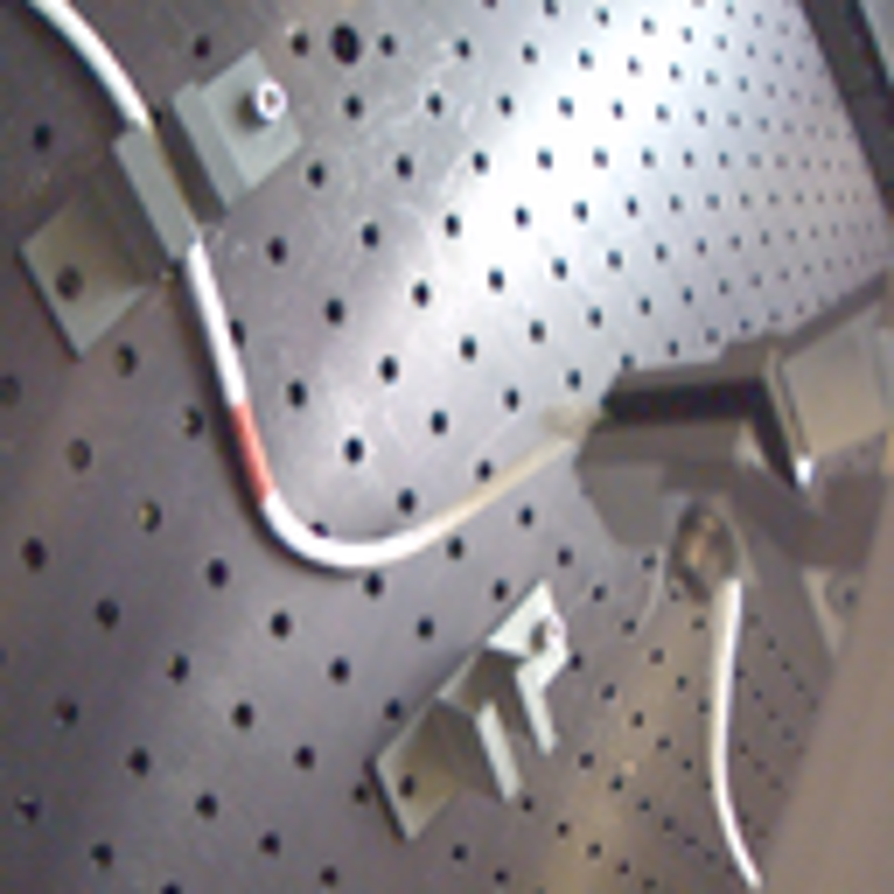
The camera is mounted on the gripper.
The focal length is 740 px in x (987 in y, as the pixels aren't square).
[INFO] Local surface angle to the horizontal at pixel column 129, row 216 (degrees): 78
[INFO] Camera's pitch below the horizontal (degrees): 54
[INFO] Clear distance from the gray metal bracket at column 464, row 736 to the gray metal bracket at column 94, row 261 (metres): 0.13
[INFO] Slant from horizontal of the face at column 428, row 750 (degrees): 2
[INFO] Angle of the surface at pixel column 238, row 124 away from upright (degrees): 90
